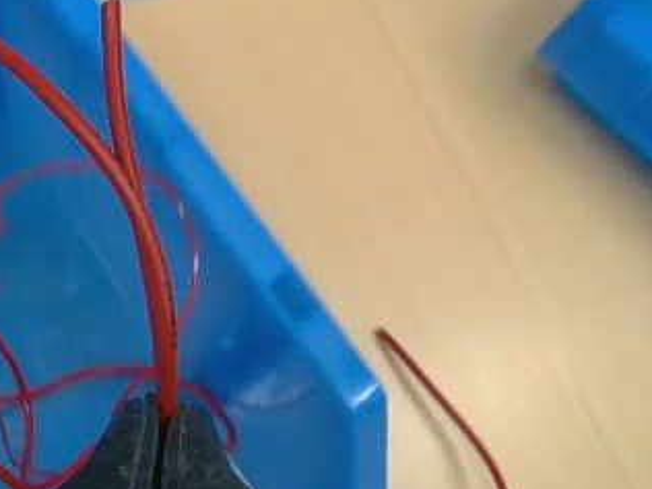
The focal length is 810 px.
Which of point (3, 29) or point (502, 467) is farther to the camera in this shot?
point (502, 467)

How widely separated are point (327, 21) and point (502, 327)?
149 mm

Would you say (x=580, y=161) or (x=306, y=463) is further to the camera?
(x=580, y=161)

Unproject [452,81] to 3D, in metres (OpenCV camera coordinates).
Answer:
(0.053, -0.069, 0.370)

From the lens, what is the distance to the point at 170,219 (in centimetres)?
20.9

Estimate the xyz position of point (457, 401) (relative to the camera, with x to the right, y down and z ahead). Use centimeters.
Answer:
(4.9, 6.0, 31.4)

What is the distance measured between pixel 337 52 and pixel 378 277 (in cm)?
10.2

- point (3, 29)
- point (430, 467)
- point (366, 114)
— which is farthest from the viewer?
point (366, 114)

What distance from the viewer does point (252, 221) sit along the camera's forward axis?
0.635 feet

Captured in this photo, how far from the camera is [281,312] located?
0.187 metres

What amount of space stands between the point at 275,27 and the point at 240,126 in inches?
2.02

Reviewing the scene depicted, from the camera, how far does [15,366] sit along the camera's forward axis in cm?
26.5

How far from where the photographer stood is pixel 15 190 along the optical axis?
0.289 m

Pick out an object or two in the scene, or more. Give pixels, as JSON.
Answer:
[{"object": "thin dark red cable", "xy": [159, 329]}]

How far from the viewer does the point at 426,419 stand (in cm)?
30.8

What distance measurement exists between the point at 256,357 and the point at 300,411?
1.8 centimetres

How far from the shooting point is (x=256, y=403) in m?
0.226

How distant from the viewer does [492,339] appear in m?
0.328
